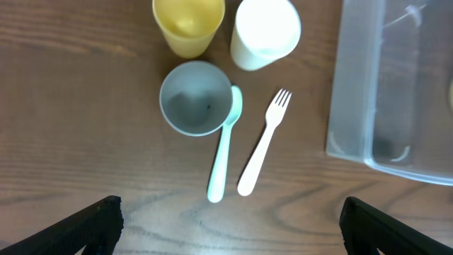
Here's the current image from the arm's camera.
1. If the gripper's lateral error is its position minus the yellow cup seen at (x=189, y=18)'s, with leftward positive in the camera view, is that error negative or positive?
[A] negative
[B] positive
[A] negative
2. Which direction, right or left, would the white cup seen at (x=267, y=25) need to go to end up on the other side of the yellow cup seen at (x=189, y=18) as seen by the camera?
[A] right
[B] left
[B] left
